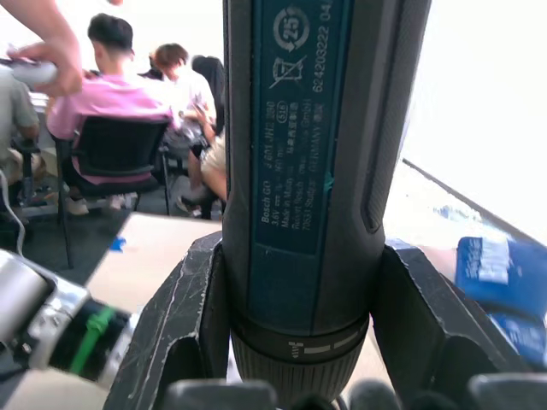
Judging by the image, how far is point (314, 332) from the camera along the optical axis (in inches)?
2.96

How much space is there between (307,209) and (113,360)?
0.25 meters

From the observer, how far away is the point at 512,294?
49.9 cm

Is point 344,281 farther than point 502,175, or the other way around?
point 502,175

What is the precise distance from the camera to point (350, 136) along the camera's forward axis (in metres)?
0.06

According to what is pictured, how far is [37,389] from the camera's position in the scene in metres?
0.30

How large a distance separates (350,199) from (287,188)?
12 millimetres

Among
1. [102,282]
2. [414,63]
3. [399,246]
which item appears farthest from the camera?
[102,282]

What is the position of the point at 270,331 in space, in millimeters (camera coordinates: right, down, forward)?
(-1, 30, 76)

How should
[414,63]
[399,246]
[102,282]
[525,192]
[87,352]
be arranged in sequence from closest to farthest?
[414,63], [399,246], [87,352], [102,282], [525,192]

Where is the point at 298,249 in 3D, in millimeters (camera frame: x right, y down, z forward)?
(5, 10, 66)

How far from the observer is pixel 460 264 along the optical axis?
1.898ft

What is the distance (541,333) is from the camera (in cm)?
45.1

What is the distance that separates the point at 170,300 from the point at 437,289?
5.1 centimetres

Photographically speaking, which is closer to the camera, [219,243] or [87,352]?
[219,243]

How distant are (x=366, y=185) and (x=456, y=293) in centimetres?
2.8

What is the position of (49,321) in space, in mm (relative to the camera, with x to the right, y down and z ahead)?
(-165, 88, 241)

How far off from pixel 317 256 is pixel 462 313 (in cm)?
2.8

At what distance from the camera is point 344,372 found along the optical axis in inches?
3.41

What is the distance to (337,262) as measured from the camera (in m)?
0.07

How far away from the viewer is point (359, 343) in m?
0.09

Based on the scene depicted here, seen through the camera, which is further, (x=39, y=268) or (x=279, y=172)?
(x=39, y=268)

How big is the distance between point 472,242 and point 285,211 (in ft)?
2.10
